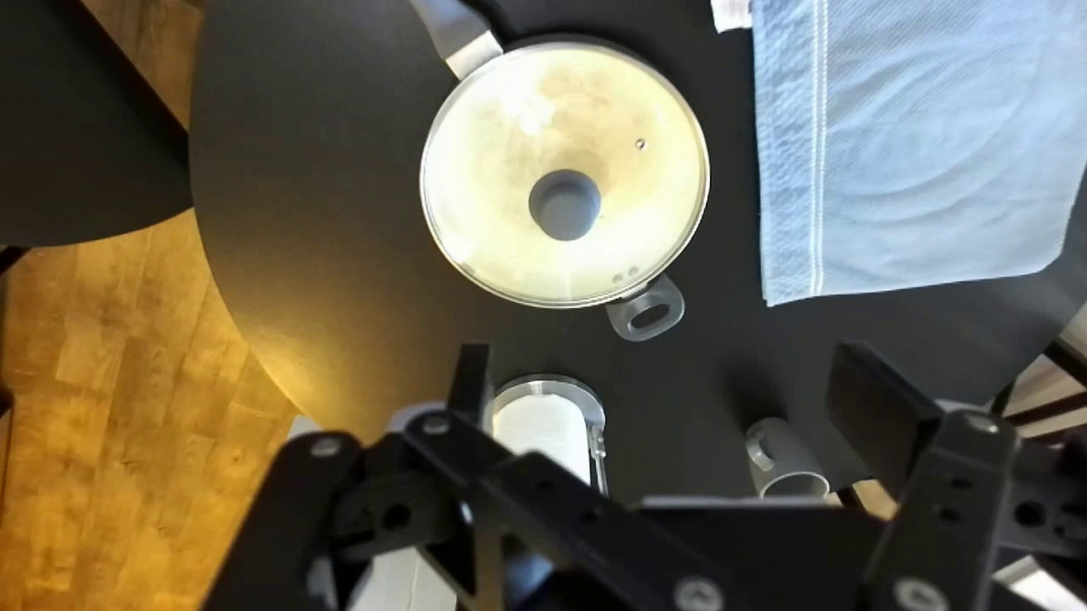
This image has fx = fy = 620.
distance camera the lid
1: 0.43 meters 2: 0.65 meters

2: 0.65 meters

Say the depth of the pan handle.
1: 0.84 meters 2: 0.34 meters 3: 0.21 meters 4: 0.53 meters

4: 0.53 meters

How wide is the lid from the gripper's point of view?
1: 0.10 meters 2: 0.27 meters 3: 0.43 meters 4: 0.16 meters

2: 0.27 meters

